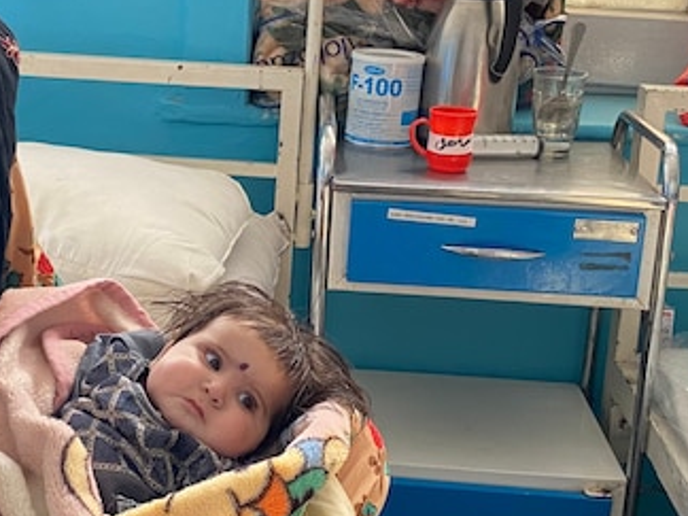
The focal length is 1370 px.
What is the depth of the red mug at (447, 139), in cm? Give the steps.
Opposite edges: (442, 104), (442, 174)
True size ~ 10.6 cm
Size in pixels = 174 - 104 = 70 px
Depth = focal length * true size / size in pixels = 1370 * 10.6 / 70 = 207.5 cm
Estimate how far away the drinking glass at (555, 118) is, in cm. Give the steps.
Opposite edges: (560, 66), (551, 157)
True size ~ 15.1 cm
Size in pixels = sqrt((560 - 551)**2 + (157 - 66)**2) = 91 px
Depth = focal length * true size / size in pixels = 1370 * 15.1 / 91 = 227.3 cm
